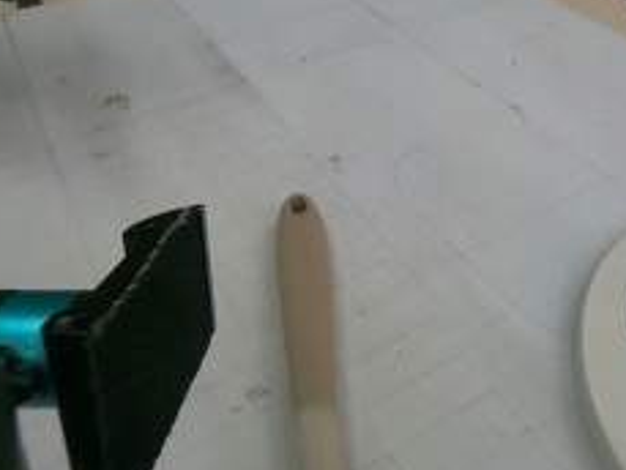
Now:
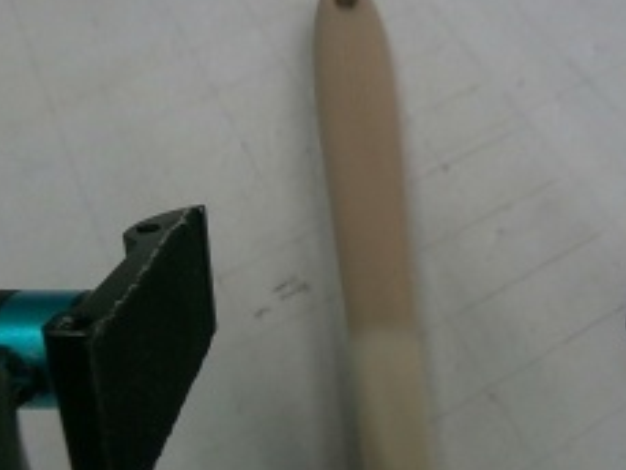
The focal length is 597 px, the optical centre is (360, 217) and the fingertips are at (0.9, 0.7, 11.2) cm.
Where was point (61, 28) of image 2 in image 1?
[106, 230]
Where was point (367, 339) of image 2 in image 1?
[305, 411]
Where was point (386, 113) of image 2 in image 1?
[322, 277]
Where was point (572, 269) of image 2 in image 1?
[446, 374]
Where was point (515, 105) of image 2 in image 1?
[411, 271]
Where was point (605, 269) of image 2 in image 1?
[468, 373]
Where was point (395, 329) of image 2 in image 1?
[323, 405]
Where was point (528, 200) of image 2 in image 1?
[418, 331]
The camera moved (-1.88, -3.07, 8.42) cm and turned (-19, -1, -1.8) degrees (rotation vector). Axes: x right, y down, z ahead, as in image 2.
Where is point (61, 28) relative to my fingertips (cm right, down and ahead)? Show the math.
Same point in image 1: (106, 230)
Lens distortion: small
Corrected for the turn = (106, 230) rotated by (19, 1, 1.8) degrees = (108, 18)
Shift in x = 108 − 61 = 47 px
Pixels from centre = 108 − 360 = -252 px
Depth = (focal length × move right − pixels from centre × move ahead) ÷ shift = (597 × (-1.88) − (-252) × 8.42) ÷ 47 = (-1122.36 − (-2121.84)) ÷ 47 = 999.48 ÷ 47 = 21.3 cm
Right of the camera = (x − centre x) × depth ÷ focal length = (61 − 360) × 21.3 ÷ 597 = -10.7 cm
Down from the camera = (y − centre y) × depth ÷ focal length = (28 − 217) × 21.3 ÷ 597 = -6.7 cm
Offset = (right, down, depth) − fingertips = (-10.7, -6.7, 21.3) − (0.9, 0.7, 11.2) = (-11.6, -7.4, 10.1) cm
Would closing now pinch that exact spot? no
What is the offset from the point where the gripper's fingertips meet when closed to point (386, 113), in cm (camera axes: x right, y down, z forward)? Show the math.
Same point in image 1: (322, 277)
Lens distortion: small
Corrected for the turn = (322, 277) rotated by (19, 1, 1.8) degrees = (333, 75)
Shift in x = 333 − 386 = -53 px
Pixels from centre = 333 − 360 = -27 px
Depth = (focal length × move right − pixels from centre × move ahead) ÷ shift = (597 × (-1.88) − (-27) × 8.42) ÷ (-53) = (-1122.36 − (-227.34)) ÷ (-53) = -895.02 ÷ (-53) = 16.9 cm
Right of the camera = (x − centre x) × depth ÷ focal length = (386 − 360) × 16.9 ÷ 597 = 0.7 cm
Down from the camera = (y − centre y) × depth ÷ focal length = (113 − 217) × 16.9 ÷ 597 = -2.9 cm
Offset = (right, down, depth) − fingertips = (0.7, -2.9, 16.9) − (0.9, 0.7, 11.2) = (-0.2, -3.6, 5.7) cm
Would closing now pinch that exact spot? no
